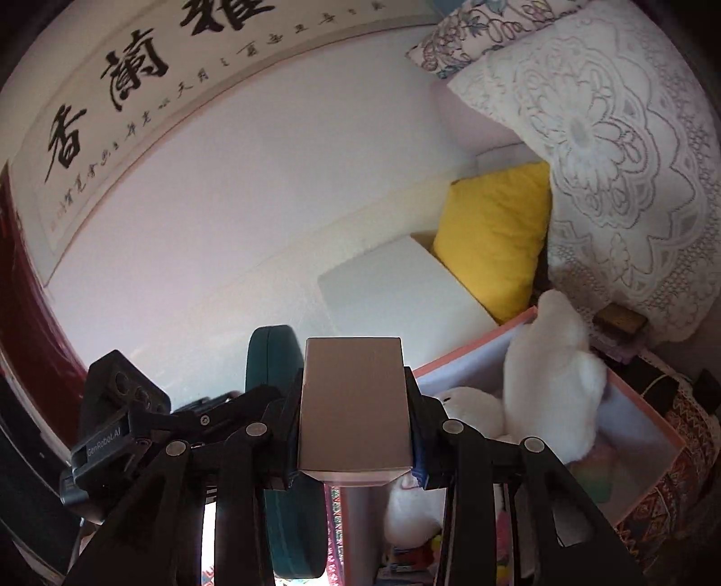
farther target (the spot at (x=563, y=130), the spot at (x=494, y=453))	spot at (x=563, y=130)
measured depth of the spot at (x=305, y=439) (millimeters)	82
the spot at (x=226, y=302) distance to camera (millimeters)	794
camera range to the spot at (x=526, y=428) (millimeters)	215
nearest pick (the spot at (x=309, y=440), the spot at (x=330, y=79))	spot at (x=309, y=440)
